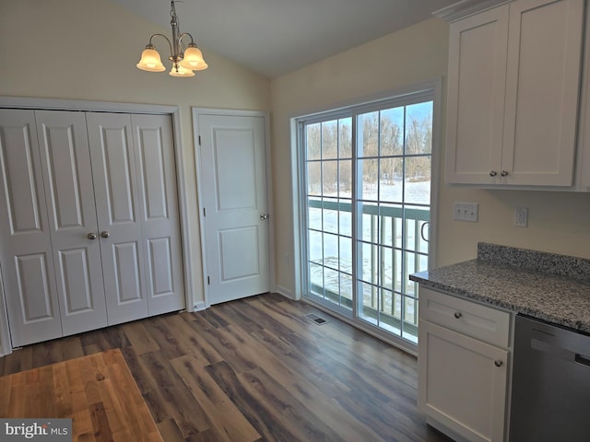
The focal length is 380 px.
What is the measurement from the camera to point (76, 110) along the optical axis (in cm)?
332

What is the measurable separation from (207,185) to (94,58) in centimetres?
151

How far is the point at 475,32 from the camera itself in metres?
2.01

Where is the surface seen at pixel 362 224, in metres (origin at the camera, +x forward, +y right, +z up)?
(3.41, 0.61, -0.03)

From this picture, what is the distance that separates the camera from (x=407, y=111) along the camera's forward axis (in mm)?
2863

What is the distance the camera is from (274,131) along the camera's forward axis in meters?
4.32

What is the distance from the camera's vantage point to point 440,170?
2598mm

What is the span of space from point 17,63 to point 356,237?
316 centimetres

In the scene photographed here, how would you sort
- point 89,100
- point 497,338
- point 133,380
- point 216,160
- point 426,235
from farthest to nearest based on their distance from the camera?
point 216,160 > point 89,100 > point 426,235 > point 497,338 > point 133,380

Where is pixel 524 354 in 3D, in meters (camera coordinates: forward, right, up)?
(1.64, 0.99, -0.58)

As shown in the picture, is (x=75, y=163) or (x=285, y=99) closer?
(x=75, y=163)

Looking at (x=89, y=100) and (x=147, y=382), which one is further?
(x=89, y=100)

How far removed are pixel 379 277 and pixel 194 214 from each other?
78.2 inches

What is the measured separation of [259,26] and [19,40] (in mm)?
1927

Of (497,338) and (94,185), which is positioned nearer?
(497,338)

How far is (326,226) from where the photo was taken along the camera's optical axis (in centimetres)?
388

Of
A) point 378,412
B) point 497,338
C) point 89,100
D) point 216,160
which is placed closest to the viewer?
point 497,338

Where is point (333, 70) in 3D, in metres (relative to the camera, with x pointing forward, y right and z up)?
(3.42, 0.34, 1.35)

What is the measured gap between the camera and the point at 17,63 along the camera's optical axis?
10.1ft

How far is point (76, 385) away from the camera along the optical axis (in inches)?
50.9

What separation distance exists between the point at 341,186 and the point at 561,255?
1.92 meters

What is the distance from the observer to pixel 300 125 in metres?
4.04

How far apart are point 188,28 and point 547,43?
2903 mm
